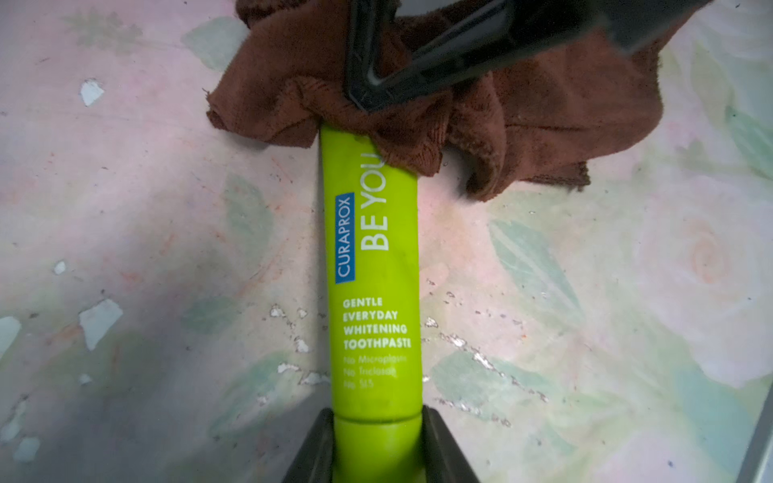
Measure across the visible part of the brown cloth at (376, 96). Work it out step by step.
Physical size ≈ 18.2 cm
Edge pixels: (219, 84), (658, 120)
Size in pixels = sqrt((658 - 219)^2 + (120 - 84)^2) = 440 px
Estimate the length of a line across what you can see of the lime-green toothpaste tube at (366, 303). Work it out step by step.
Physical size ≈ 3.1 cm
Edge pixels: (329, 305), (418, 301)
Size in pixels = sqrt((418 - 329)^2 + (305 - 301)^2) = 89 px
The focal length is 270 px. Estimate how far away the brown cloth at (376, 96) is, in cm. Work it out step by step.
Depth = focal length * physical size / size in pixels = 270 * 18.2 / 440 = 11.2 cm
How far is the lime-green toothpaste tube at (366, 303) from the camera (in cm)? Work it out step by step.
Depth = focal length * physical size / size in pixels = 270 * 3.1 / 89 = 9.4 cm
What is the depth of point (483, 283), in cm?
11.3
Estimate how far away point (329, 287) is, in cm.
9.7
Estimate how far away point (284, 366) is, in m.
0.099
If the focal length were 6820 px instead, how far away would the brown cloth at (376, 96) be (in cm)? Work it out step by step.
Depth = focal length * physical size / size in pixels = 6820 * 18.2 / 440 = 282.1 cm
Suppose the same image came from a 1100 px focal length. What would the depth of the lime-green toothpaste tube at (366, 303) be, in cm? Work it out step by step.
Depth = focal length * physical size / size in pixels = 1100 * 3.1 / 89 = 38.3 cm
